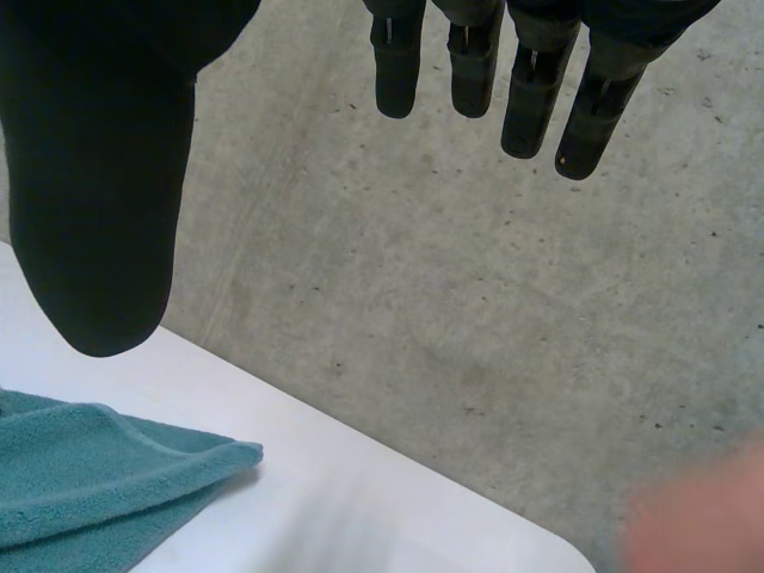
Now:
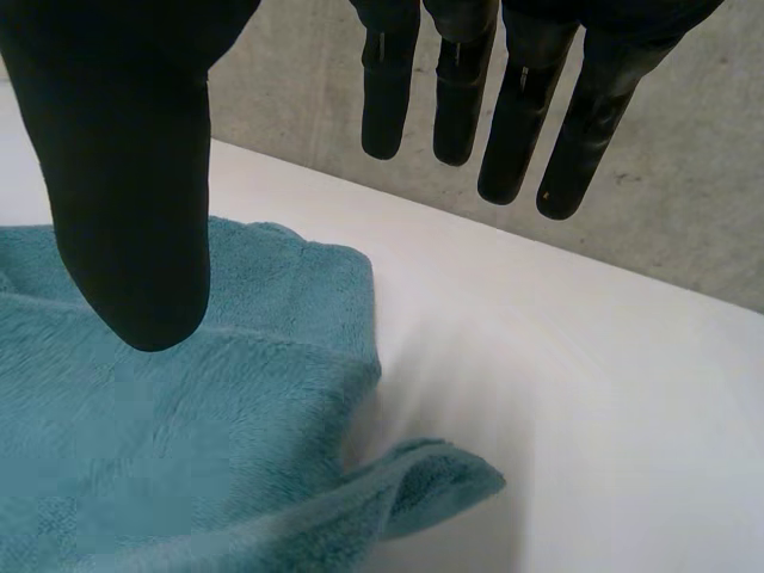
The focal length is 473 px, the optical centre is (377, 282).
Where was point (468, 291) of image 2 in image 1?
[325, 511]
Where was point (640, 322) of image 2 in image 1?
[470, 551]
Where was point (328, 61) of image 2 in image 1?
[240, 261]
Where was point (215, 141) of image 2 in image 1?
hidden
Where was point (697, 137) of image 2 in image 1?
[526, 390]
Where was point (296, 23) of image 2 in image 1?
[218, 223]
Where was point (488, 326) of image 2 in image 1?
[336, 553]
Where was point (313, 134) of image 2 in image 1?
[212, 316]
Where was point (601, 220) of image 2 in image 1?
[451, 442]
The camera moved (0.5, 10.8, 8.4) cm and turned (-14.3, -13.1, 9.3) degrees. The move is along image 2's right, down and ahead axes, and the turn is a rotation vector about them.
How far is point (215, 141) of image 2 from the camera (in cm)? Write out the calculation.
Match in image 1: hidden, so can't triangulate
Estimated depth ≈ 72.8 cm
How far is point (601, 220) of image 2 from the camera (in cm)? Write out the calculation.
Match in image 1: (451, 442)
Lens distortion: small
With the camera's turn undone = (451, 442) rotated by (14.3, 13.1, -9.3) degrees = (578, 302)
Parallax in y = 302 - 220 = 82 px
Pixels from centre = 302 - 282 = 20 px
Depth = (focal length * move down - pixels from centre * move ahead) / parallax = (473 * 10.8 - 20 * 8.4) / 82 = (5108.4 - 168) / 82 = 4940.4 / 82 = 60.2 cm
